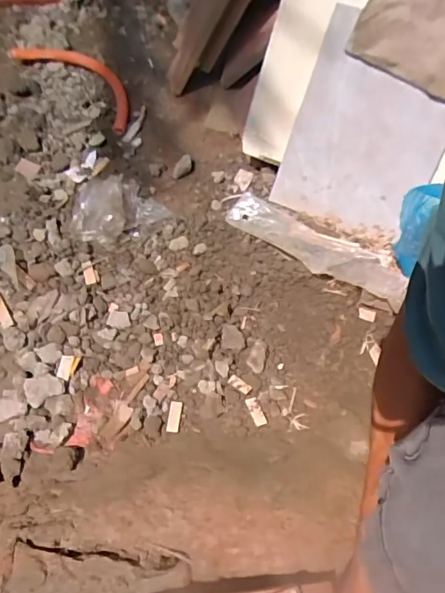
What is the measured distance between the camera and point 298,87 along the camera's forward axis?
2.446 ft

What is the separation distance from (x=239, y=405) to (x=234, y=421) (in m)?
0.023

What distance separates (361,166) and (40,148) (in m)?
0.615

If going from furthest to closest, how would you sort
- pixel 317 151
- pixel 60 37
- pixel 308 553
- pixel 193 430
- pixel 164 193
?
pixel 60 37, pixel 164 193, pixel 317 151, pixel 193 430, pixel 308 553

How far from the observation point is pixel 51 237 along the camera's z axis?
0.799 m

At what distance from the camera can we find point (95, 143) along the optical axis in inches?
36.42

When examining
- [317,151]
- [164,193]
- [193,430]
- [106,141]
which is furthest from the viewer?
[106,141]

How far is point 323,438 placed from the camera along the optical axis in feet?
1.989

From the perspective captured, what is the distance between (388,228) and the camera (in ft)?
2.376

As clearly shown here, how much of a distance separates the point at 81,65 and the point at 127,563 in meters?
0.962

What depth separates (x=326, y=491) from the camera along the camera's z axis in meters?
0.552

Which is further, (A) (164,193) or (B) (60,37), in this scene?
(B) (60,37)

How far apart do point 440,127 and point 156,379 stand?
53.3 centimetres

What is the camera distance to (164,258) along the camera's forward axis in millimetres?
767

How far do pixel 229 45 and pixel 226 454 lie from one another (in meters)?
0.802

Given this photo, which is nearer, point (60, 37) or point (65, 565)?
point (65, 565)

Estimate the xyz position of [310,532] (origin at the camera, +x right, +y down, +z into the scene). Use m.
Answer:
(0.100, 0.266, 0.519)

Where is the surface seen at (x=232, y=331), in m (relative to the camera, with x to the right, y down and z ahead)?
(0.015, 0.051, 0.686)

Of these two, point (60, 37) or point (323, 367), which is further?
point (60, 37)

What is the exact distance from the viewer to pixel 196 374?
2.128 ft

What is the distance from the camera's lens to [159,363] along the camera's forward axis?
26.75 inches

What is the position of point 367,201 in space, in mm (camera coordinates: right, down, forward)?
(225, -146, 723)

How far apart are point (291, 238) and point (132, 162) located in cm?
35.2
